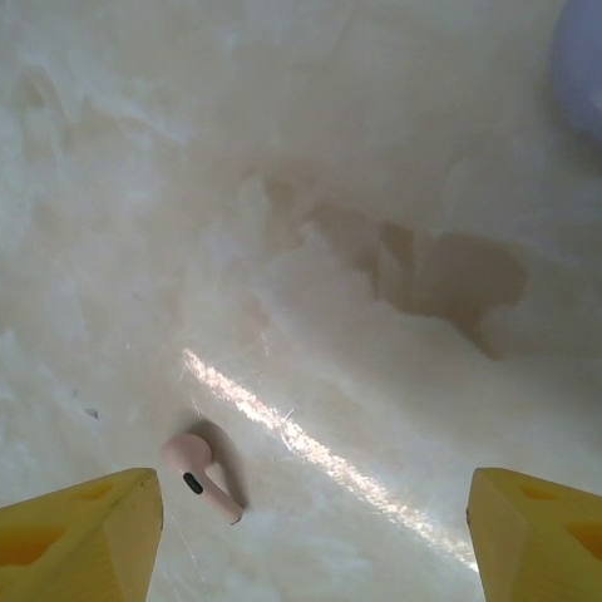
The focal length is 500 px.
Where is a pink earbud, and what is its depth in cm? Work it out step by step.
Location: (188, 454)
Opposite edges: (173, 436), (241, 514)
Size in the image = √((241 - 173)² + (514 - 436)²) = 103 px
Physical size ≈ 3.3 cm
Depth = focal length · physical size / size in the image = 500 · 3.3 / 103 = 16.0 cm
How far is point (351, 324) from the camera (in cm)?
13.9
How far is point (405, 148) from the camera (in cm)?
12.9
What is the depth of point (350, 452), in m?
0.144
